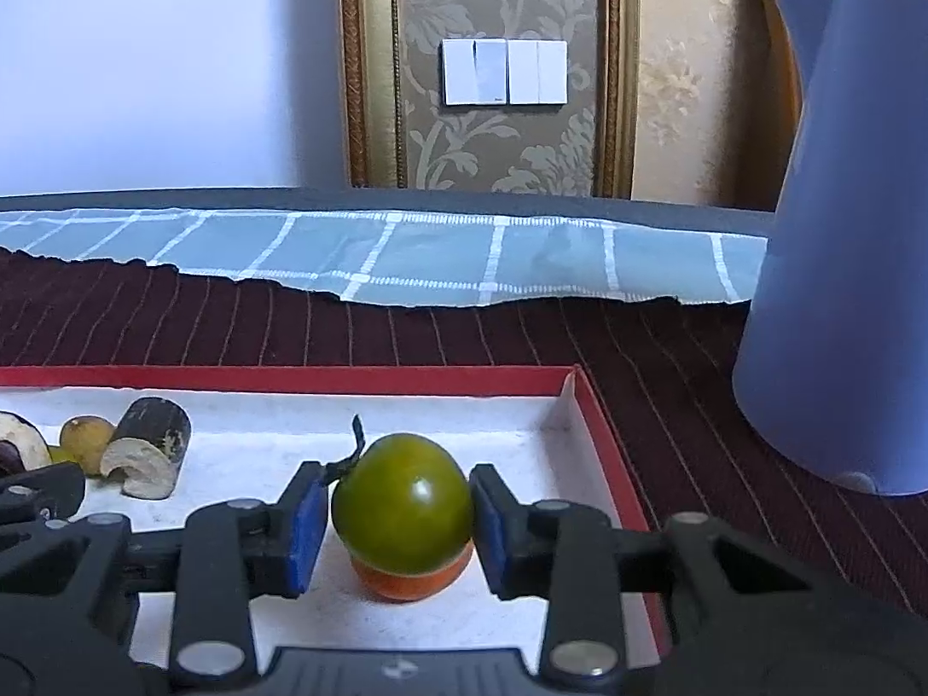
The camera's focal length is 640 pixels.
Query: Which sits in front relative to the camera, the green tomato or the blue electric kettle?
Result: The green tomato.
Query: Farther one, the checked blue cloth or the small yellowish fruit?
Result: The checked blue cloth.
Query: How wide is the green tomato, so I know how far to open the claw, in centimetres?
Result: ~2.9 centimetres.
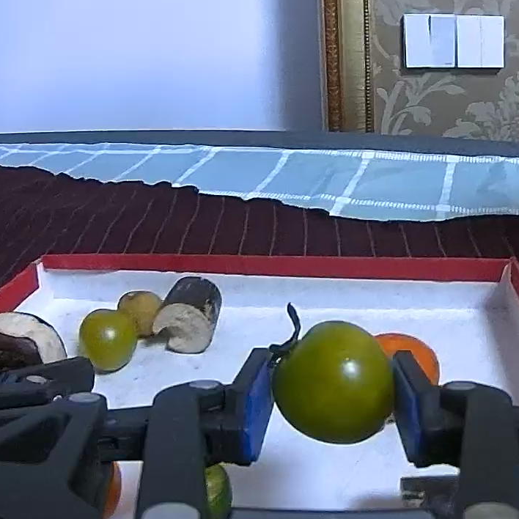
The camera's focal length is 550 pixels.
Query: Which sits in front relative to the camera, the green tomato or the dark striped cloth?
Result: The green tomato.
